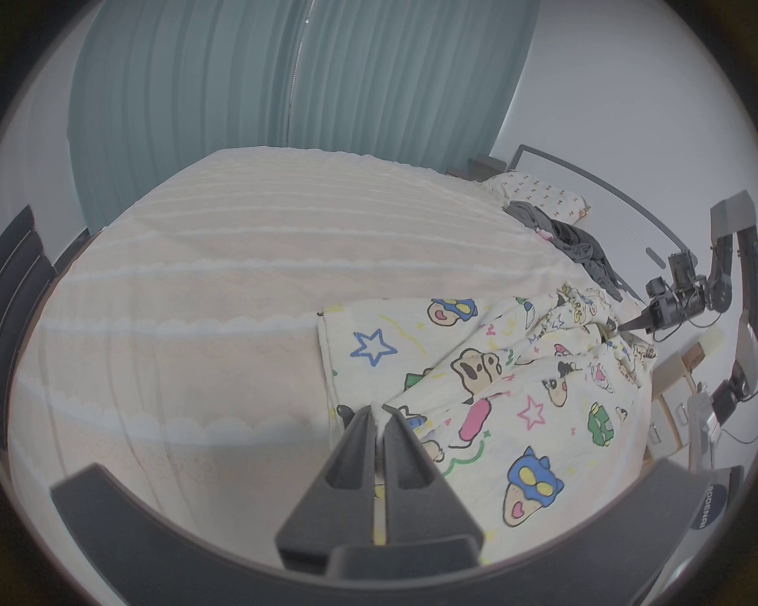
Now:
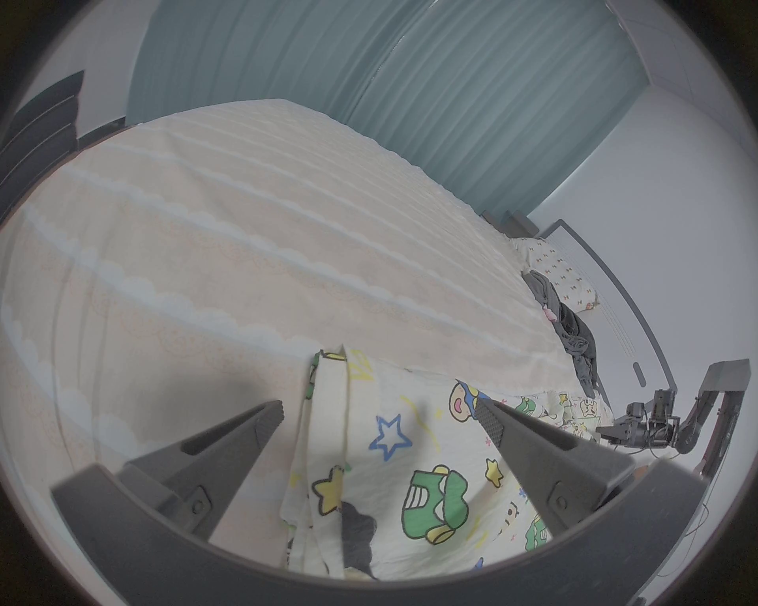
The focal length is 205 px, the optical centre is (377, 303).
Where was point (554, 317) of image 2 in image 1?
[550, 235]
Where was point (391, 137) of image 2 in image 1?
[332, 139]
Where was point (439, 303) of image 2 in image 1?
[420, 255]
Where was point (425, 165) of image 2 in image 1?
[374, 151]
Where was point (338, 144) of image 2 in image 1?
[287, 166]
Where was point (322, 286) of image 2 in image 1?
[313, 274]
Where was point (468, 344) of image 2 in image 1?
[459, 278]
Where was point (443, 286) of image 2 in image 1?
[420, 241]
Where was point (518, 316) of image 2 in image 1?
[508, 244]
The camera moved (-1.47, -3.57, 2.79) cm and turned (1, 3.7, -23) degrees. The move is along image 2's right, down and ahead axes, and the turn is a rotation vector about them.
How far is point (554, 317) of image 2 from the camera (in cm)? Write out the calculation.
In image 1: (550, 235)
Lens distortion: too large to triangulate
Depth by eye ≈ 65.0 cm
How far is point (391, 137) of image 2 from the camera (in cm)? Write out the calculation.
In image 1: (332, 139)
Lens distortion: too large to triangulate
Depth by eye ≈ 105.7 cm
